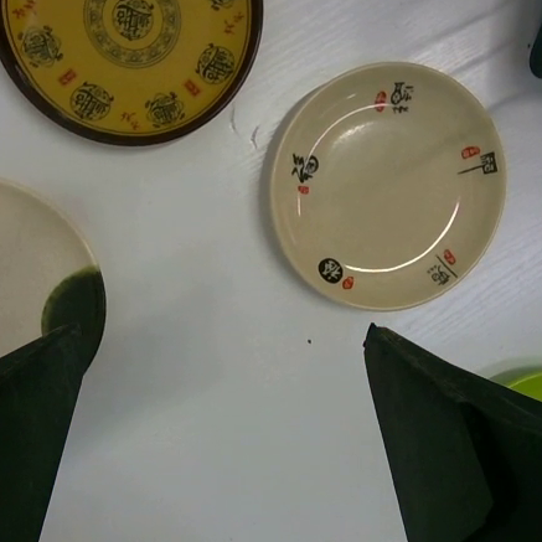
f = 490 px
Operator: So in this frame, is the gripper off to the left or the right of the cream plate near <387, 180>?
(A) left
(B) right
Robot: (A) left
Operator: Pretend the robot grabs the cream plate near <387, 180> and brings it to the brown-gold plate near <132, 62>. Does the gripper carry it left or right in the frame?
(A) right
(B) left
Robot: (B) left
Operator: in the photo, does the brown-gold plate near <132, 62> have to go down or up to get to the cream plate near <387, 180>?
(A) down
(B) up
Robot: (A) down
